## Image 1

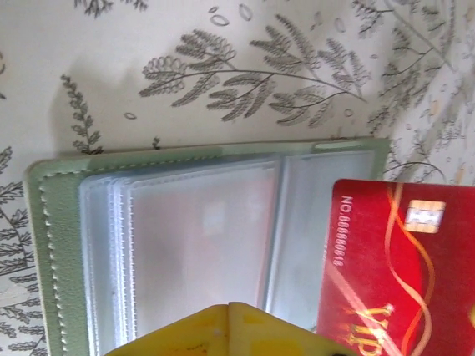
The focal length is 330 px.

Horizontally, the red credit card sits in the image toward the right.
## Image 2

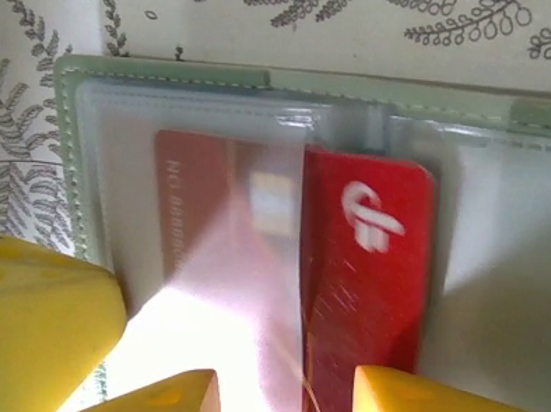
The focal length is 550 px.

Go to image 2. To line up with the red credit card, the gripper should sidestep right.
